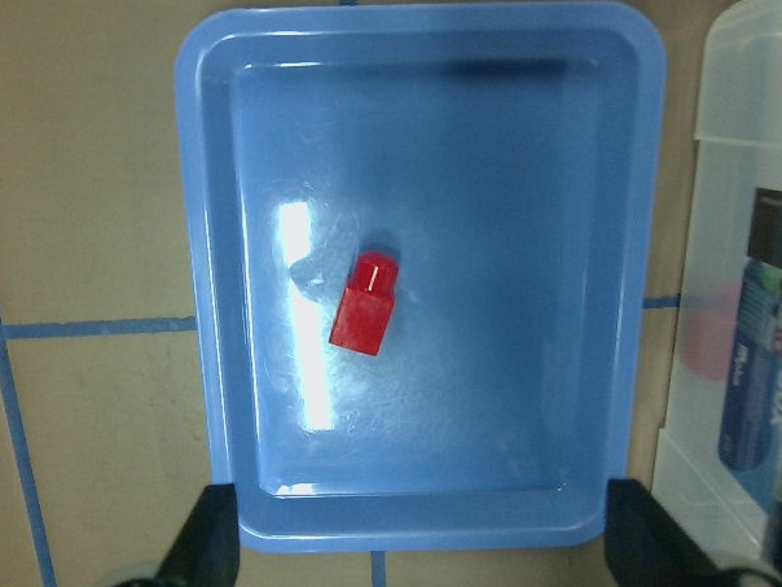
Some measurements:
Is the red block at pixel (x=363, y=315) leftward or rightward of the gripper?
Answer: Left
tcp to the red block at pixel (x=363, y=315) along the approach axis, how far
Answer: 19.1 cm
